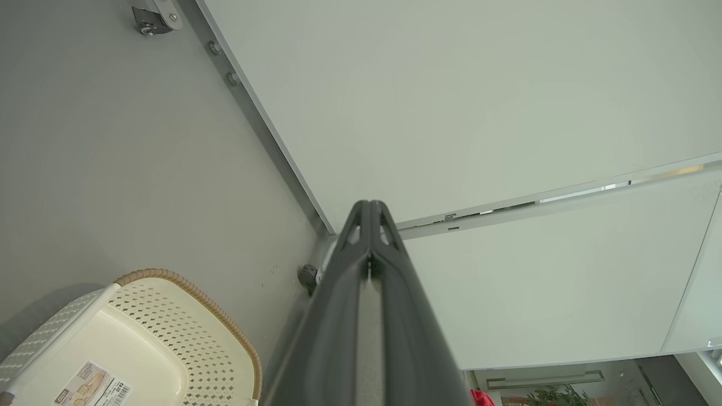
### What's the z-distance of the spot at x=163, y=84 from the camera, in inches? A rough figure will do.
23 in

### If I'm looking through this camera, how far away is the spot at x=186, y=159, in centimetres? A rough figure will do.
59 cm

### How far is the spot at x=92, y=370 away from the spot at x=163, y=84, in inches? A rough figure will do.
21 in

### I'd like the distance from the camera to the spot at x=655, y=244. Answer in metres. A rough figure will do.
0.85 m

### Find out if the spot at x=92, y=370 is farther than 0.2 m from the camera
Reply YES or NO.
YES

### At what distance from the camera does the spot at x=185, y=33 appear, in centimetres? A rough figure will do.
66 cm

